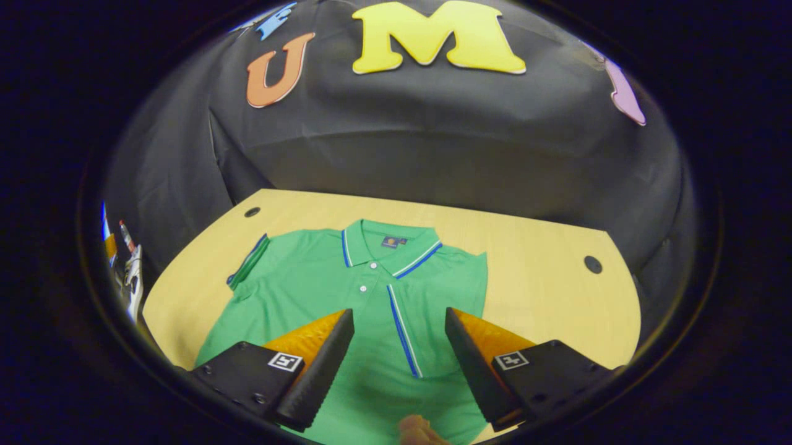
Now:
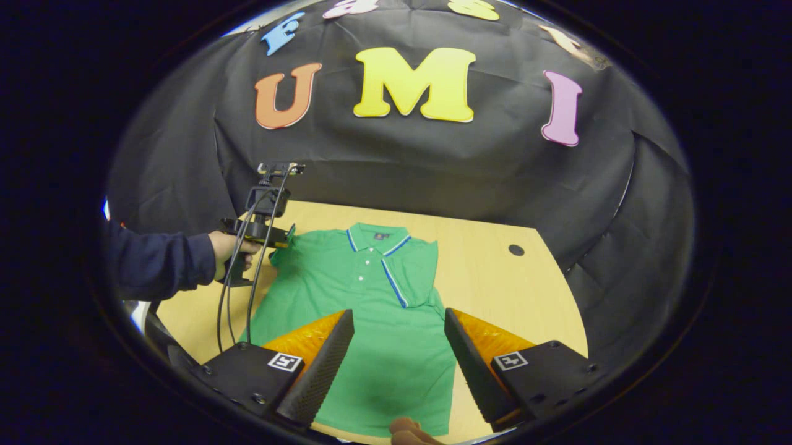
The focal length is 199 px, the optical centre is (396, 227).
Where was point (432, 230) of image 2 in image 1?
[474, 232]
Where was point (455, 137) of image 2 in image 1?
[504, 91]
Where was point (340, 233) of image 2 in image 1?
[331, 236]
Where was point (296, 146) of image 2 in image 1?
[287, 123]
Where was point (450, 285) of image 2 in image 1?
hidden
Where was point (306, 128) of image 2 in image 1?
[298, 100]
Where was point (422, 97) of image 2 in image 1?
[446, 44]
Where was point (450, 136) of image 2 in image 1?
[496, 90]
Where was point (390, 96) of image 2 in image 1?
[401, 45]
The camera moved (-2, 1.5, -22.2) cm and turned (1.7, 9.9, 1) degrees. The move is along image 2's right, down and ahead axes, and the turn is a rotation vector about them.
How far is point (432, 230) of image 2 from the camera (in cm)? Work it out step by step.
In image 1: (474, 232)
Lens distortion: small
With the camera's turn undone = (474, 232) rotated by (-1.7, -9.9, -1) degrees = (437, 237)
Shift in y = 237 - 230 = 7 px, too small to triangulate
Estimated depth ≈ 60.6 cm
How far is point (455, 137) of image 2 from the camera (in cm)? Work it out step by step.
In image 1: (504, 91)
Lens distortion: too large to triangulate
Estimated depth ≈ 50.4 cm
